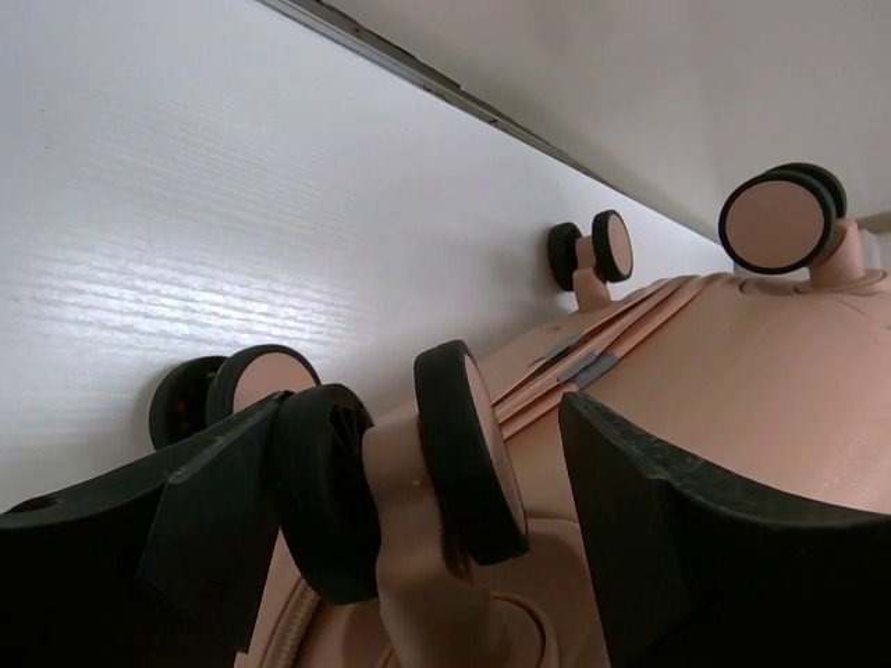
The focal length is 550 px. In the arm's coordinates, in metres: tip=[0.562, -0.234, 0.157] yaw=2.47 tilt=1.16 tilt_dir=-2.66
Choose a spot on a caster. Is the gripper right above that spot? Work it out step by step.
Caster: at (187, 414)
Spot straight below the gripper: (422, 397)
Offset right in the image ~ -0.020 m
Offset up in the image ~ -0.007 m
Image right, in the arm's axes = (cos(yaw), sin(yaw)) = (cos(2.47), sin(2.47)) = (-0.783, 0.622)
Image up, in the arm's axes = (-sin(yaw), cos(yaw)) = (-0.622, -0.783)
Move = offset right * image right + offset up * image up = -0.020 * (-0.783, 0.622) + (-0.007) * (-0.622, -0.783) = (0.020, -0.007) m
Goal = tip + move = (0.562, -0.234) + (0.020, -0.007) = (0.582, -0.241) m
Distance to move = sqrt(0.020**2 + (-0.007)**2) = 0.021 m
Lined up (within 0.02 m)? 0.021 >= 0.02, so no
